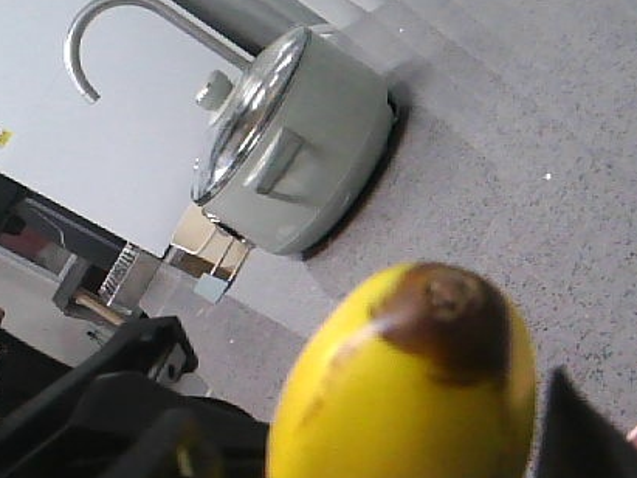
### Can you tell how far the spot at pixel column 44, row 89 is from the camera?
63.5 inches

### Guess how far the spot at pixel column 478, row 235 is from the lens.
22.5 inches

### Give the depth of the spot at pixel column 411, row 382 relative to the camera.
3.3 inches

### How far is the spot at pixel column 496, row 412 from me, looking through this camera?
3.3 inches

